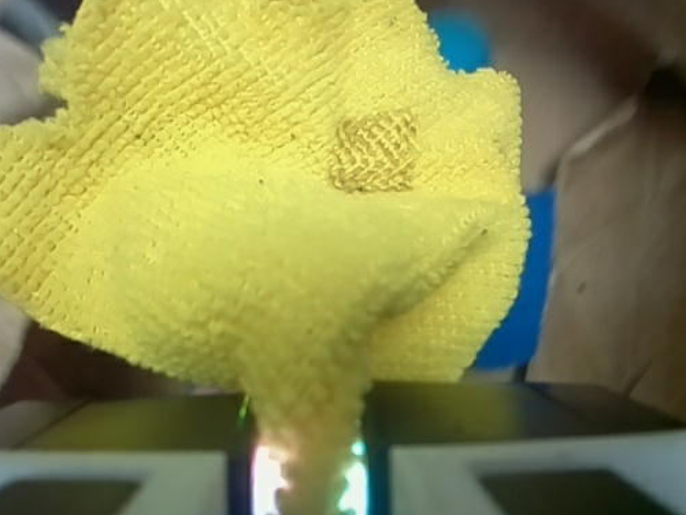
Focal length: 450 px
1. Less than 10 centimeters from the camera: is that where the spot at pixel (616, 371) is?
no
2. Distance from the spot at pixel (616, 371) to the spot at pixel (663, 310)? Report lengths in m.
~0.033 meters
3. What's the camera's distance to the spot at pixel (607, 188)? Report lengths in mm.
About 198 millimeters.
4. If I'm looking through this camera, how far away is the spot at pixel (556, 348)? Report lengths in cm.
Its depth is about 20.3 centimeters.
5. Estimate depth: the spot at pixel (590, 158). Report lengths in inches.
Around 7.7 inches.
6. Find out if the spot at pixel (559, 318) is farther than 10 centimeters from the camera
yes
